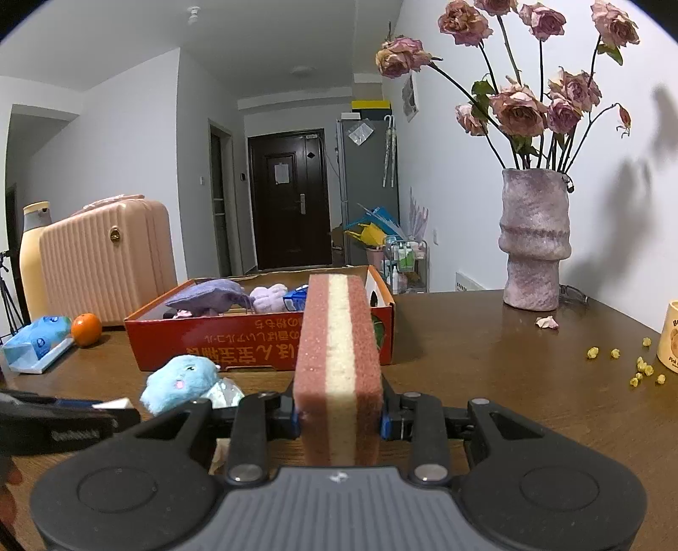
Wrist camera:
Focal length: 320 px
- Estimate the true distance between point x=515, y=69 and point x=164, y=90.
- 3.09m
- Tell me the distance from the viewpoint to point x=164, y=90.
- 2.10m
- How far into the scene is point x=493, y=449, counting from the camera?
- 0.06m
- If you measured from the camera, how much farther would point x=438, y=232 be than point x=515, y=69?
- 1.43m
